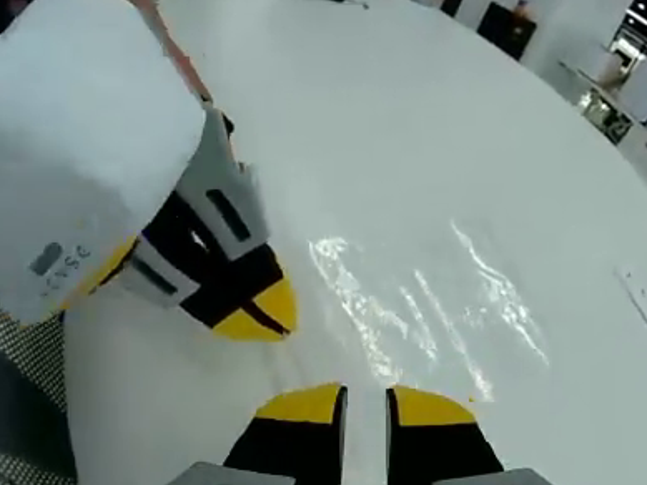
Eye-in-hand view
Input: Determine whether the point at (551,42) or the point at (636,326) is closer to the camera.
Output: The point at (636,326) is closer.
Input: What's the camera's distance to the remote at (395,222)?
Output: I can't spot any remote.
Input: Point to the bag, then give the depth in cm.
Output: (413,298), 25.8 cm
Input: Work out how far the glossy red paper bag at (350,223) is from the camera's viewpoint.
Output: I can't find the glossy red paper bag in this picture.
